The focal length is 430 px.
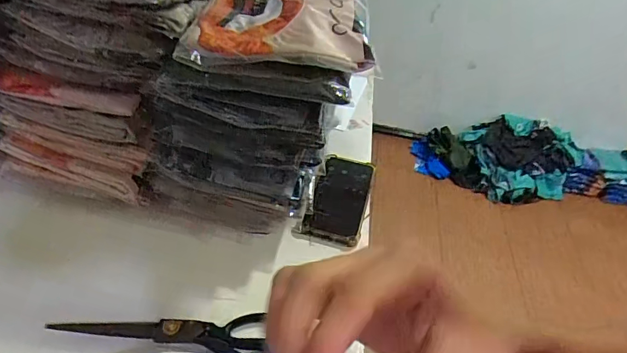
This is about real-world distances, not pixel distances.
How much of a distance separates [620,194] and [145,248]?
7.055 ft

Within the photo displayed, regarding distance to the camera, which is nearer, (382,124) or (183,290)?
(183,290)

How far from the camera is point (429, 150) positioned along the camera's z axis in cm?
209.2

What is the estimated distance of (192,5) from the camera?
1.634 feet

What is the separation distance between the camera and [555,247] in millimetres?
1921

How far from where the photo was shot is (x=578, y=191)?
6.651ft

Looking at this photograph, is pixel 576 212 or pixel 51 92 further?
pixel 576 212

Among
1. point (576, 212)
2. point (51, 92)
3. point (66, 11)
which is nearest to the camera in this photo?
point (66, 11)

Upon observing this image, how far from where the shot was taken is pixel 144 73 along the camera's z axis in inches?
18.08

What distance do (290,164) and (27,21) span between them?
310 millimetres

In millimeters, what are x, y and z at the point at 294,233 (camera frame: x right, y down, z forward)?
(-25, 72, 542)

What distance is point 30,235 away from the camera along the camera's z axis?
500 millimetres

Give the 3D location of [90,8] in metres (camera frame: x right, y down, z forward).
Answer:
(-0.224, -0.168, 0.423)

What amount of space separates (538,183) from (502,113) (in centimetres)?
40.0

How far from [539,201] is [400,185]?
2.073ft

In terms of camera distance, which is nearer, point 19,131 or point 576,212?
point 19,131

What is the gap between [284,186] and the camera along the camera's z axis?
1.620 ft

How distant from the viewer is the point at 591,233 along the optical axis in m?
1.959

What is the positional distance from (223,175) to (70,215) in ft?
0.686

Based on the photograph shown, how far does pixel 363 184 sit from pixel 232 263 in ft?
0.738

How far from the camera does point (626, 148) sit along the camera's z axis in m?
1.957

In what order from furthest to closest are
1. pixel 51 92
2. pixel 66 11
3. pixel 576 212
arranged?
pixel 576 212 > pixel 51 92 > pixel 66 11

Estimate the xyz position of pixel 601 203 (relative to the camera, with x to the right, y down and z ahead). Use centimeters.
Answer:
(127.9, 12.3, 201.3)
